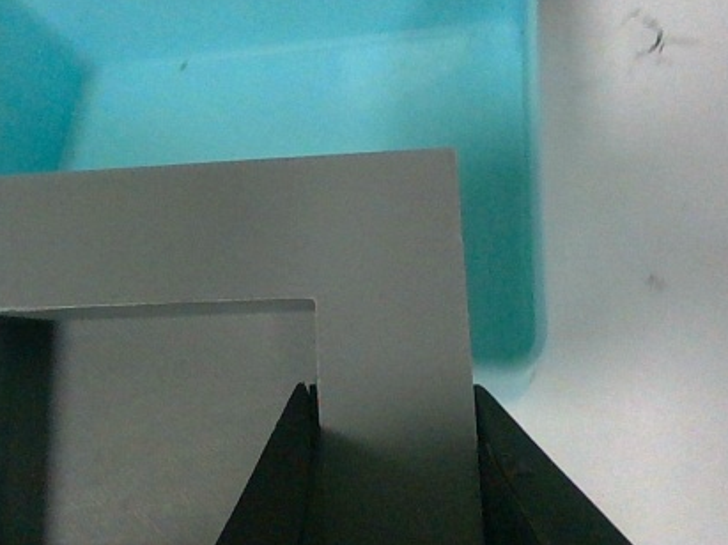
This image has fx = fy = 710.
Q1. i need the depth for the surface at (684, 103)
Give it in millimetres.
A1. 378 mm.

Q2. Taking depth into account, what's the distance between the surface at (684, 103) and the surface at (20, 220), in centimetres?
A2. 36.5 cm.

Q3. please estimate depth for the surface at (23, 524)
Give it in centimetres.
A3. 10.0 cm.

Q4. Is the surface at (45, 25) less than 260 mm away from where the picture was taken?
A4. No.

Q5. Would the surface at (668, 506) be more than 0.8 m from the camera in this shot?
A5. No.

